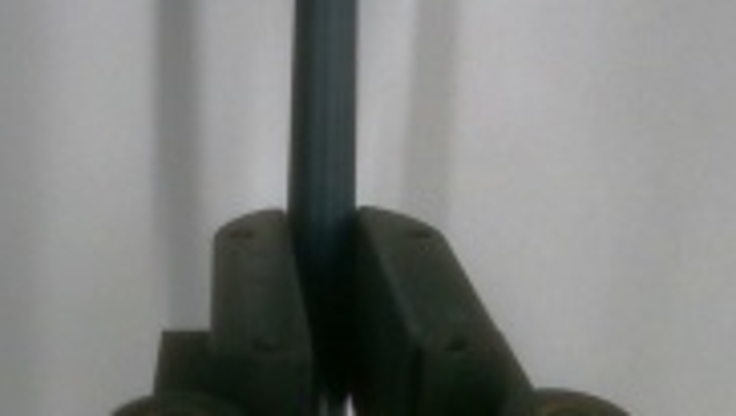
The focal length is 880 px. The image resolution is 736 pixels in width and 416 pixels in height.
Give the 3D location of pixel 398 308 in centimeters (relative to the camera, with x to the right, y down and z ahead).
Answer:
(0.2, 0.9, 8.1)

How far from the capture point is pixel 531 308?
0.17m

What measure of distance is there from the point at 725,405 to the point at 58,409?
4.87 inches

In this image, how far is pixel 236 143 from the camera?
148 mm

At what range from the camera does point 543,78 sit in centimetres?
15.9

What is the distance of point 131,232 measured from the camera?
146 mm

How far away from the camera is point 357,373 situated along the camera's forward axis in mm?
93

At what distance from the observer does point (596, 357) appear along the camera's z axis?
169mm

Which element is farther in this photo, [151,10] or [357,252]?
[151,10]

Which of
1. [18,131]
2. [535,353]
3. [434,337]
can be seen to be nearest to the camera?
[434,337]

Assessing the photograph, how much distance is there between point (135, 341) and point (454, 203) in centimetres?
6.1

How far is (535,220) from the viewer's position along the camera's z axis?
0.534 ft

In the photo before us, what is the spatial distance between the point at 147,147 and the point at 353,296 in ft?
0.21

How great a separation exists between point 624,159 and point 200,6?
80 millimetres

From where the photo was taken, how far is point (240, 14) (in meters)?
0.15

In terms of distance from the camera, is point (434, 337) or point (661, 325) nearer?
point (434, 337)

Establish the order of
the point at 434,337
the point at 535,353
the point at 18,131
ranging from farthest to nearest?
the point at 535,353, the point at 18,131, the point at 434,337

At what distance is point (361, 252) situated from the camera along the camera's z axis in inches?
3.72

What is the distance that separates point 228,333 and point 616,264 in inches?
4.19

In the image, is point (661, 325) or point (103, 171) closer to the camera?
point (103, 171)

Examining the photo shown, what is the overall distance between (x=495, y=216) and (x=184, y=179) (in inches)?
2.18

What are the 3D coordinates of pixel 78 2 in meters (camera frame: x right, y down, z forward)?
(-0.047, -0.034, 0.139)

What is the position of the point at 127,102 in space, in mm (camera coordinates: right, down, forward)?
(-40, -18, 143)
